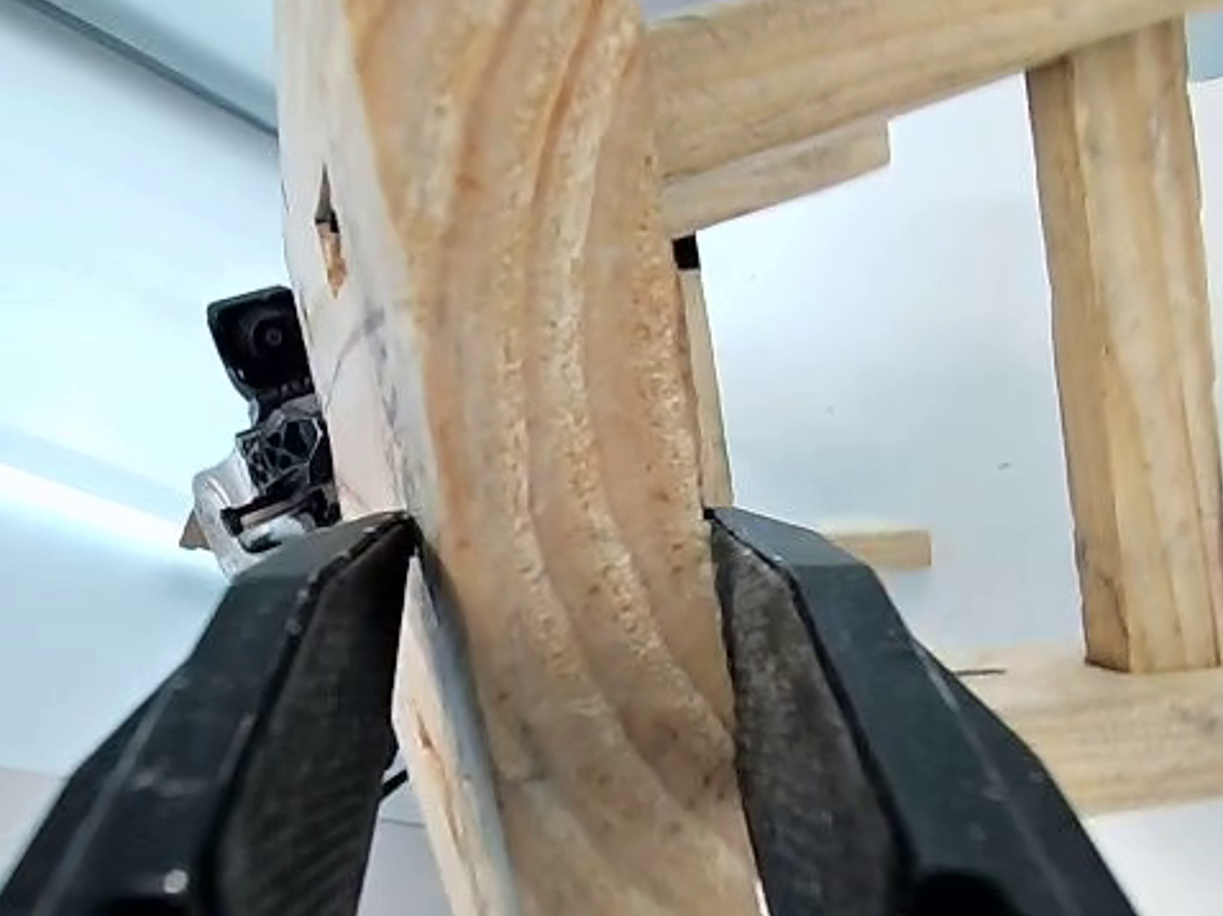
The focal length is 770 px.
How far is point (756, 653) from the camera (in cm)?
7.9
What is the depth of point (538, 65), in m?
0.081
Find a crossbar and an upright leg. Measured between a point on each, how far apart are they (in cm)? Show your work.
Crossbar: at (937, 24), depth: about 9.7 cm
Upright leg: at (1129, 359), depth: about 11.6 cm
Difference in the image plane: about 5.4 cm
Depth difference = 11.6 - 9.7 = 1.9 cm
Distance = sqrt(difference in the image plane^2 + depth difference^2) = sqrt(5.4^2 + 1.9^2) = 5.7 cm
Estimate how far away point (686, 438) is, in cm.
8.7
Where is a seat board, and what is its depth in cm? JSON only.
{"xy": [479, 254], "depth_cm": 8.1}
